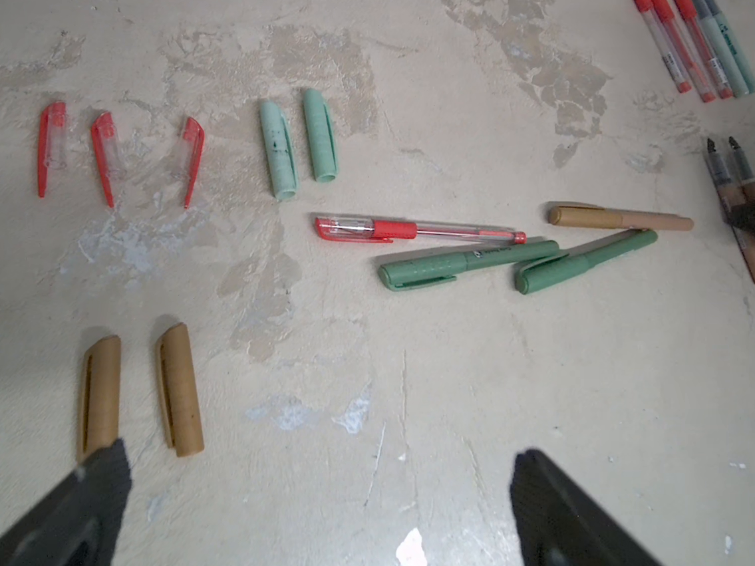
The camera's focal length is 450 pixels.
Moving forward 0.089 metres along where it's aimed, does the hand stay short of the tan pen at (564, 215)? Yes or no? yes
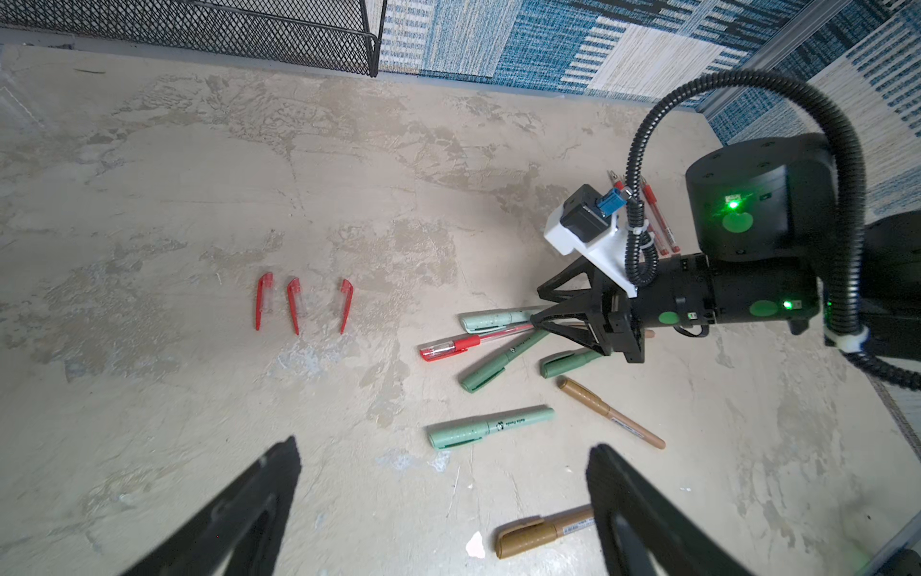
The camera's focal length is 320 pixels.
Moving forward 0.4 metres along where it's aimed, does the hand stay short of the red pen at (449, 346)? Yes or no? no
